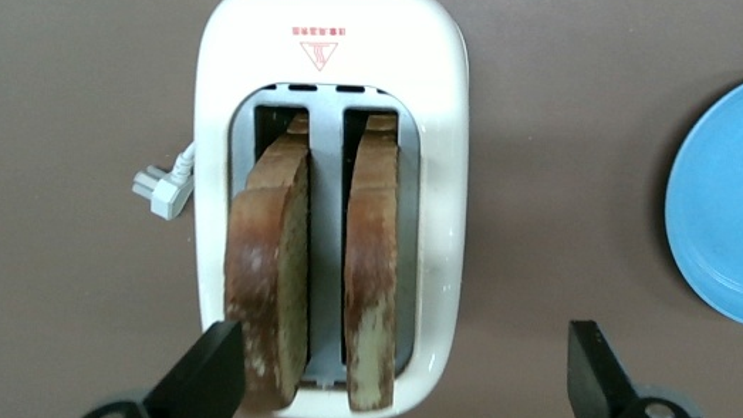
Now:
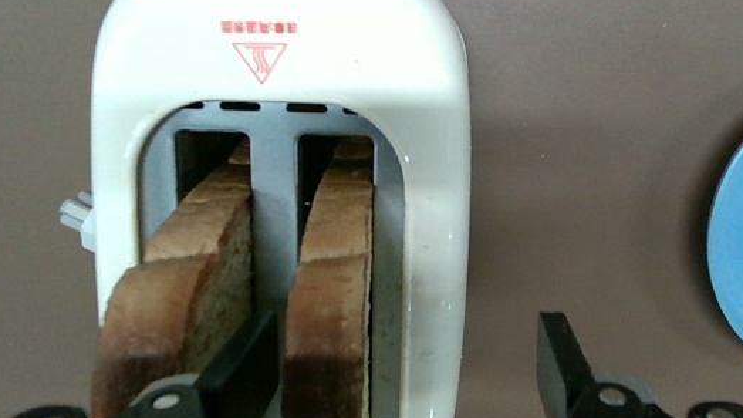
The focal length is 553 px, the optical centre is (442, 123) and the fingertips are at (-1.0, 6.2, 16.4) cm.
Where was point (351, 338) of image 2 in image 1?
[388, 232]
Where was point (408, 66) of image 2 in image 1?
[424, 59]
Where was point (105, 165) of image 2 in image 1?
[206, 128]
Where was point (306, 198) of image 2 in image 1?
[348, 155]
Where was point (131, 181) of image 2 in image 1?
[224, 140]
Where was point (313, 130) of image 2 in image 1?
[354, 105]
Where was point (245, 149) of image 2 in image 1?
[299, 123]
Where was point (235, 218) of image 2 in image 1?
[301, 166]
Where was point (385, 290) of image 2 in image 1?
[406, 223]
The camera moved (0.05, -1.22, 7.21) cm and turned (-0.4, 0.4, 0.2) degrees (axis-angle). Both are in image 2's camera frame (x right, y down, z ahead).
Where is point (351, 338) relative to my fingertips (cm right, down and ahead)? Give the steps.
Same point in image 1: (388, 232)
Lens distortion: small
With the camera's turn undone = (388, 232) rotated by (0.4, -0.4, -0.2) degrees = (385, 228)
Disparity in y = 228 − 338 = -110 px
Pixels from centre = 228 − 123 = 105 px
Depth = (focal length × move down − pixels from centre × move ahead) ÷ disparity = (553 × (-1.22) − 105 × 7.21) ÷ (-110) = (-674.66 − 757.05) ÷ (-110) = -1431.71 ÷ (-110) = 13.0 cm
Right of the camera = (x − centre x) × depth ÷ focal length = (351 − 442) × 13.0 ÷ 553 = -2.1 cm
Down from the camera = (y − centre y) × depth ÷ focal length = (338 − 123) × 13.0 ÷ 553 = 5.1 cm
From the fingertips = (right, down, depth) − fingertips = (-2.1, 5.1, 13.0) − (-1.0, 6.2, 16.4) = (-1.1, -1.1, -3.4) cm
Would closing now pinch that exact spot? maybe
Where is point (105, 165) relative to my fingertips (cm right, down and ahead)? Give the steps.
Same point in image 1: (206, 128)
Lens distortion: small
With the camera's turn undone = (206, 128) rotated by (0.4, -0.4, -0.2) degrees = (201, 125)
Disparity in x = 201 − 105 = 96 px
Pixels from centre = 201 − 442 = -241 px
Depth = (focal length × move right − pixels from centre × move ahead) ÷ disparity = (553 × 0.05 − (-241) × 7.21) ÷ 96 = (27.65 − (-1737.61)) ÷ 96 = 1765.26 ÷ 96 = 18.4 cm
Right of the camera = (x − centre x) × depth ÷ focal length = (105 − 442) × 18.4 ÷ 553 = -11.2 cm
Down from the camera = (y − centre y) × depth ÷ focal length = (165 − 123) × 18.4 ÷ 553 = 1.4 cm
From the fingertips = (right, down, depth) − fingertips = (-11.2, 1.4, 18.4) − (-1.0, 6.2, 16.4) = (-10.2, -4.8, 2.0) cm
Would closing now pinch that exact spot? no
